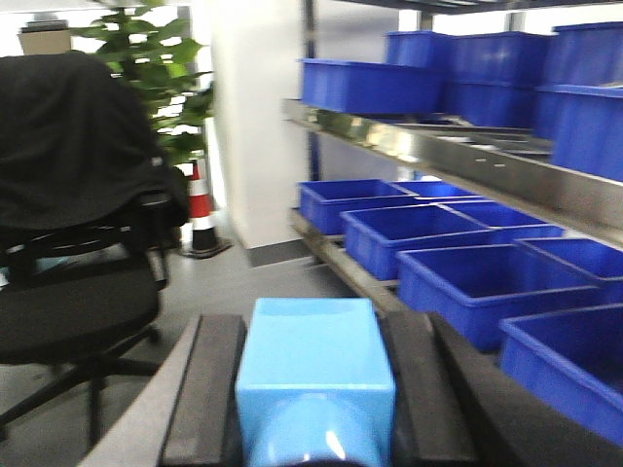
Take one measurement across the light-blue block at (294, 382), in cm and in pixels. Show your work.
Physical size ≈ 2.8 cm
Edges: (237, 382), (395, 382)
Size in the image = 395 - 237 = 158 px
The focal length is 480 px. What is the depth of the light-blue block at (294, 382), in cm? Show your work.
Depth = focal length * physical size / size in the image = 480 * 2.8 / 158 = 8.5 cm
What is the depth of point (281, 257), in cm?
254.5
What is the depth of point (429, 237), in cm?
167.2
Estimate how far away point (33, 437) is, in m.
1.521
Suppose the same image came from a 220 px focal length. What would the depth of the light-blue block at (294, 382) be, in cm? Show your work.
Depth = focal length * physical size / size in the image = 220 * 2.8 / 158 = 3.9 cm
